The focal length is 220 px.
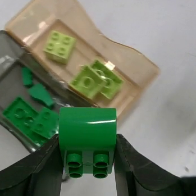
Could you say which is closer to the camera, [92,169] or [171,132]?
[92,169]

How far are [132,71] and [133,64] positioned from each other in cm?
1.6

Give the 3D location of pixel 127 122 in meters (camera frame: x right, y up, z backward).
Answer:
(0.040, -0.033, -0.295)

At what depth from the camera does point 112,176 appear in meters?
0.28

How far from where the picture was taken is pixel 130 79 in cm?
30.6

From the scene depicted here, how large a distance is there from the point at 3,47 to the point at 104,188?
211 millimetres

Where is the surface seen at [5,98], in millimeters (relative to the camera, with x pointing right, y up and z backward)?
(-120, 0, -286)

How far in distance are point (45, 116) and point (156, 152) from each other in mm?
152

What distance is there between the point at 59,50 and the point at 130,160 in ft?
0.71

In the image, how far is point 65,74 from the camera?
0.30 metres

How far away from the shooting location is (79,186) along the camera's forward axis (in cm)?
27.1

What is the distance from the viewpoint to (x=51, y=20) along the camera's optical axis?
30.8 cm

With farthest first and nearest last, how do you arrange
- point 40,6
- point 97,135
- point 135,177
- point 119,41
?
1. point 119,41
2. point 40,6
3. point 97,135
4. point 135,177

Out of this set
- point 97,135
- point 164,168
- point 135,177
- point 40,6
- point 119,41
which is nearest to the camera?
point 135,177

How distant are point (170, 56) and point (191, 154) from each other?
0.14m

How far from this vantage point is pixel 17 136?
0.24m

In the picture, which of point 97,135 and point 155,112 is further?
point 155,112

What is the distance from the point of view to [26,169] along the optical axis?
84 mm

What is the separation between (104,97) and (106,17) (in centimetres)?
12.4

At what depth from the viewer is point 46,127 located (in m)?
0.26

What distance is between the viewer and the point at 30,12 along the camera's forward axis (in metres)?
0.26

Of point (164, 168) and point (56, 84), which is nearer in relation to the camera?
point (56, 84)

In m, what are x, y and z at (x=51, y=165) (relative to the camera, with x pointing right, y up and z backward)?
(-0.022, -0.032, -0.100)
